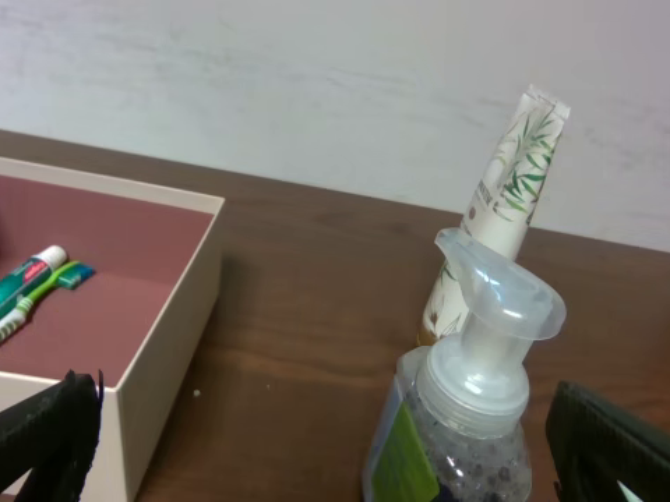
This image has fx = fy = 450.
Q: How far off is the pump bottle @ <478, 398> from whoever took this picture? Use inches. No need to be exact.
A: 6 inches.
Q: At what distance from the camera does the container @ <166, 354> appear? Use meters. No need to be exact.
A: 0.24 meters.
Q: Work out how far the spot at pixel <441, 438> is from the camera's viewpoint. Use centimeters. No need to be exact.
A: 17 centimeters.
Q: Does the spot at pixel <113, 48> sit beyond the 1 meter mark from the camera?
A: No.
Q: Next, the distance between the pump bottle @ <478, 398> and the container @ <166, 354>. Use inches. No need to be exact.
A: 6 inches.
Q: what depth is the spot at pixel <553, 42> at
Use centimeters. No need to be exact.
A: 52 centimeters.
